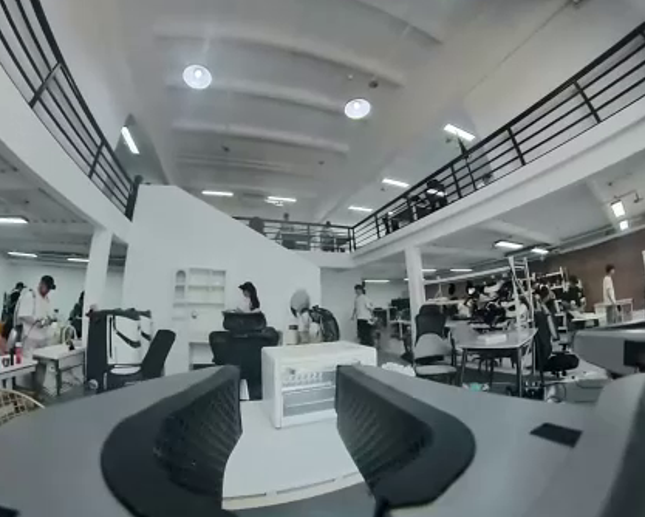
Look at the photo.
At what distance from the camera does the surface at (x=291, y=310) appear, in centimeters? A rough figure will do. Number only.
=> 489
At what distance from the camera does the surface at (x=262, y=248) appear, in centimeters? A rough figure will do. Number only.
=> 479
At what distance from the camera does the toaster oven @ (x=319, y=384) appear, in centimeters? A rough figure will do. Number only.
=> 84
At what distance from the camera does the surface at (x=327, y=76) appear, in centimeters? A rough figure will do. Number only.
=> 475
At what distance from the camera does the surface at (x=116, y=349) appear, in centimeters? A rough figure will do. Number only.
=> 229
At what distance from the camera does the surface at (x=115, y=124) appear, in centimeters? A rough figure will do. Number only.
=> 293
